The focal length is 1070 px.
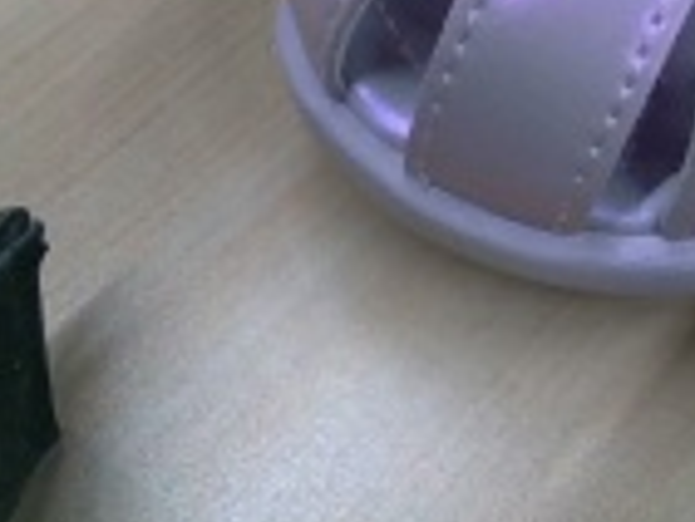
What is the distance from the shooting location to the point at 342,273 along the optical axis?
0.112 meters

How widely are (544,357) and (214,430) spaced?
0.033m

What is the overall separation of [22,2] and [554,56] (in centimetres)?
7.1

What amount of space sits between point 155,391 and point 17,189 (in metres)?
0.028

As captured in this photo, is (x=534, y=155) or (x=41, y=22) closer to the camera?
(x=534, y=155)

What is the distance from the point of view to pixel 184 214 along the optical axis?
0.375 feet

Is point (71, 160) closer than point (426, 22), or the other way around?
point (426, 22)

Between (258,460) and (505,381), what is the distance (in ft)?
0.083

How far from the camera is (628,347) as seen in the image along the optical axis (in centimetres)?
10.8

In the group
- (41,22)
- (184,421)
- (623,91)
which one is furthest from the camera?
(41,22)

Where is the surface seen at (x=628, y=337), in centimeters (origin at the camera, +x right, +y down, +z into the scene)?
(2.8, 0.8, 10.9)

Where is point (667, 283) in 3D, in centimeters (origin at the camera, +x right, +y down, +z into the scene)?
(2.8, 0.2, 9.4)

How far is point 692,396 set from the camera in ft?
0.348

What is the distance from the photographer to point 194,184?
0.116 meters

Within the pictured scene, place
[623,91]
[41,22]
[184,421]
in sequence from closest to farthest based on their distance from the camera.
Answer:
[623,91] < [184,421] < [41,22]

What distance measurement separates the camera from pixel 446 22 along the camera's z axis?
92 mm

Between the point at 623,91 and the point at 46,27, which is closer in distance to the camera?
the point at 623,91

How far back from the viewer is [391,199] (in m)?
0.096

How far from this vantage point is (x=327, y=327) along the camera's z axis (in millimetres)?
109

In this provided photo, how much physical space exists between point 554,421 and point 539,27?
0.041 meters

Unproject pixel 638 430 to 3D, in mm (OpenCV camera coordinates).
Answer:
(28, 16, 105)

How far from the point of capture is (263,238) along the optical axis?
113 millimetres
